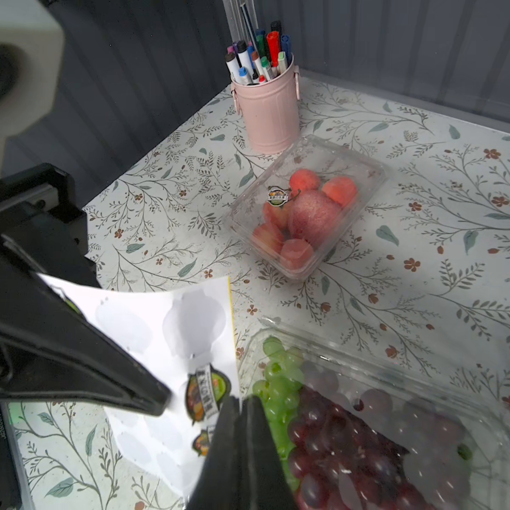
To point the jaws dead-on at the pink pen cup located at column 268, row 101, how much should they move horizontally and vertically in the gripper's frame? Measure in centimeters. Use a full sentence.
To center the pink pen cup located at column 268, row 101 on the tool axis, the gripper moves 2.9 cm to the right and 8.3 cm up.
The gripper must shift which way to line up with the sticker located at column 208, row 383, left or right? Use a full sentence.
To grasp the sticker located at column 208, row 383, the jaws have to slide left.
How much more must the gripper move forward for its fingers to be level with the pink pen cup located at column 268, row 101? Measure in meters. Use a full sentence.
Measured along the approach axis, the fingertips are short of the pink pen cup located at column 268, row 101 by 0.405 m.
